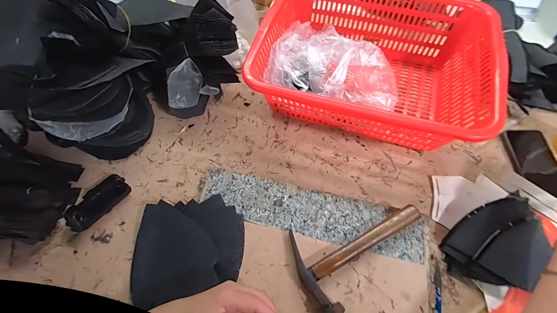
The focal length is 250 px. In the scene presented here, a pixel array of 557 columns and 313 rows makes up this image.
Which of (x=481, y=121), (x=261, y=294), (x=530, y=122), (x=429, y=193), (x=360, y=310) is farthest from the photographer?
(x=530, y=122)

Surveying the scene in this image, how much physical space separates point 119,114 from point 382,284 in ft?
1.759

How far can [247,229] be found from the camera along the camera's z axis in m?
0.423

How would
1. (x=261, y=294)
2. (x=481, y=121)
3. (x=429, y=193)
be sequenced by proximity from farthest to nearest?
(x=429, y=193) > (x=481, y=121) > (x=261, y=294)

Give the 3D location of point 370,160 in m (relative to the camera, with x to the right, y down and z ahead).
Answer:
(0.182, 0.008, 0.496)

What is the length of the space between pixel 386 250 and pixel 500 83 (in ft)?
1.065

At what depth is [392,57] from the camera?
59.8cm

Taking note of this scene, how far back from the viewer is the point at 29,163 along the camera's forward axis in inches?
18.58

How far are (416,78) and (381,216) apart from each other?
0.350 meters

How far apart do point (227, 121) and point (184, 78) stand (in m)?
0.122

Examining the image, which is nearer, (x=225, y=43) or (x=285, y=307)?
(x=285, y=307)

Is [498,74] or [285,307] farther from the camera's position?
[498,74]

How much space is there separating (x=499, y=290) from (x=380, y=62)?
419 millimetres

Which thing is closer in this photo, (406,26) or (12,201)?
(12,201)

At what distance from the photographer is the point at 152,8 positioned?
1.765ft

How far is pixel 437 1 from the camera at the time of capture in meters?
0.506

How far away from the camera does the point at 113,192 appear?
1.562ft

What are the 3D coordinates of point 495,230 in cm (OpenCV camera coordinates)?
(34.2, 11.7, 39.3)

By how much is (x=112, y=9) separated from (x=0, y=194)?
37.6 centimetres

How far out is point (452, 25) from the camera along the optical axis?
0.526 m

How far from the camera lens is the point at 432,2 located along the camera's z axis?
0.510 metres

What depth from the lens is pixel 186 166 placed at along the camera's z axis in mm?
507

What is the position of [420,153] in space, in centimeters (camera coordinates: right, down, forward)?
(28.3, -0.5, 49.7)
